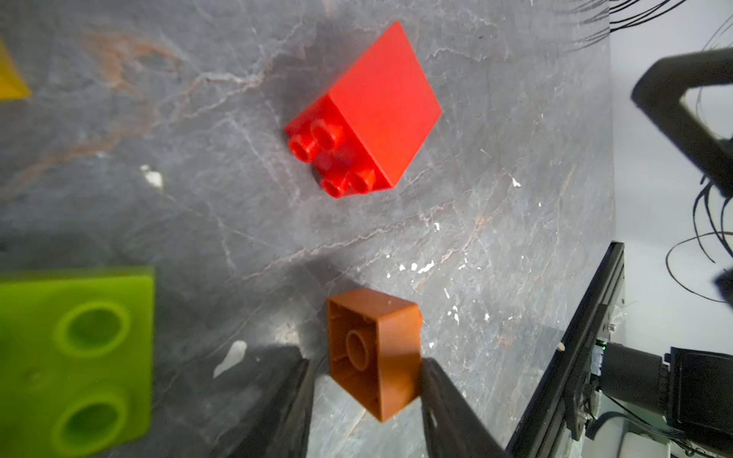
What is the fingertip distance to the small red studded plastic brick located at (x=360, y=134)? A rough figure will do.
3 inches away.

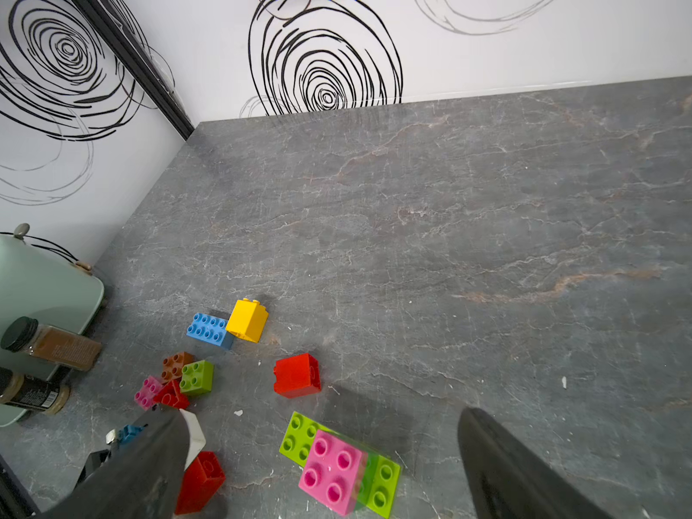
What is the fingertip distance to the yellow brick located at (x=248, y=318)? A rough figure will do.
11 inches away.

